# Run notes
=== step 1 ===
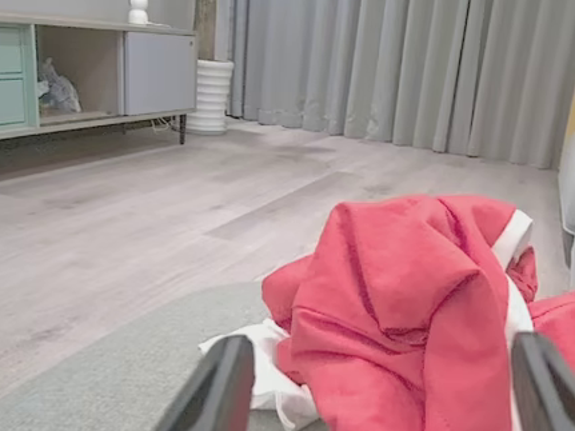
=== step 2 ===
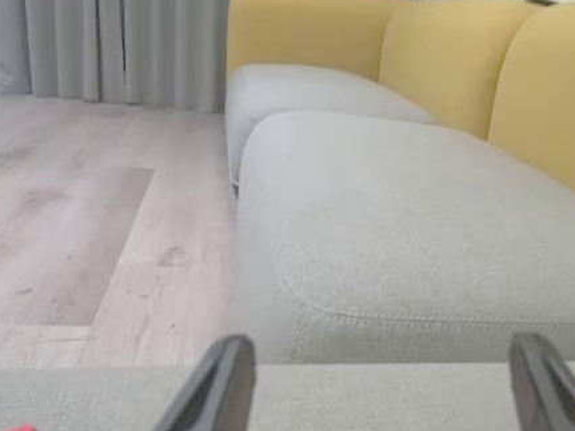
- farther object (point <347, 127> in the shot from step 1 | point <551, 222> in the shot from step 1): point <347, 127> in the shot from step 1
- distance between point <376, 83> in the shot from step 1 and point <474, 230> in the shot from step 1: 3.62 m
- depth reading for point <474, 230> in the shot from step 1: 0.31 m
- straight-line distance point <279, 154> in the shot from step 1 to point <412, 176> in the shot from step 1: 0.64 m
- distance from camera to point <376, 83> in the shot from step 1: 3.82 m
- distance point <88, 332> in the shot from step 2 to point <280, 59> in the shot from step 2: 1.86 m
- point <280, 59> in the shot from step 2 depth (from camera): 2.82 m
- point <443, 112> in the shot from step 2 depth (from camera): 1.90 m
